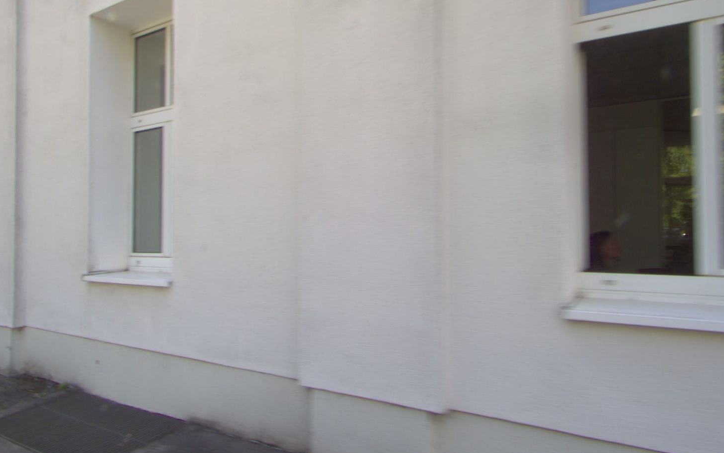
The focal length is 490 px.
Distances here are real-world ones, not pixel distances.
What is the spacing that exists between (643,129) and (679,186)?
2.71 m

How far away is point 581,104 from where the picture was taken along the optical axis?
2664 mm

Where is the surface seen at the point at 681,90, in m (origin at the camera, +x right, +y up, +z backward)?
(3.93, 1.61, -6.05)

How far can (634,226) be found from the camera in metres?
6.31

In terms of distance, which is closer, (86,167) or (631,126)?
(86,167)

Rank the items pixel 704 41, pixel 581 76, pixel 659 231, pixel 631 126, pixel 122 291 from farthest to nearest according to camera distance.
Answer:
pixel 631 126, pixel 659 231, pixel 122 291, pixel 581 76, pixel 704 41

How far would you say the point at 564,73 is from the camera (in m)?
2.30

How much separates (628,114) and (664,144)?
2.01ft

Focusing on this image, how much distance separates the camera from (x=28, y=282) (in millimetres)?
4885

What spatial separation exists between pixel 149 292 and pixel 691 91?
662cm

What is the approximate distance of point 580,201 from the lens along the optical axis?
262cm

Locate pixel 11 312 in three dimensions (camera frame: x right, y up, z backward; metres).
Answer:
(-3.49, -0.82, -4.82)

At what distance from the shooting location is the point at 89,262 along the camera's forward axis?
435 cm

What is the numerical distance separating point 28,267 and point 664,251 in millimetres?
7400

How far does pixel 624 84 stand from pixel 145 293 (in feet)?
18.5

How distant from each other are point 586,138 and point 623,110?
4.99 m

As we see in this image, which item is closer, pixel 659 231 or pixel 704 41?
pixel 704 41

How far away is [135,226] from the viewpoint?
15.3 feet

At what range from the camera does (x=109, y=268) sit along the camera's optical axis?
4513 millimetres

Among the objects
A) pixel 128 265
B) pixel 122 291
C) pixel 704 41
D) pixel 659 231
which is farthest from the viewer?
pixel 659 231

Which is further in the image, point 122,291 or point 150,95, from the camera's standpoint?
point 150,95

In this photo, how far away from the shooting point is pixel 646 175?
6229 millimetres

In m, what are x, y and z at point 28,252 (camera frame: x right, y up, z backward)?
(-3.37, -0.26, -4.88)
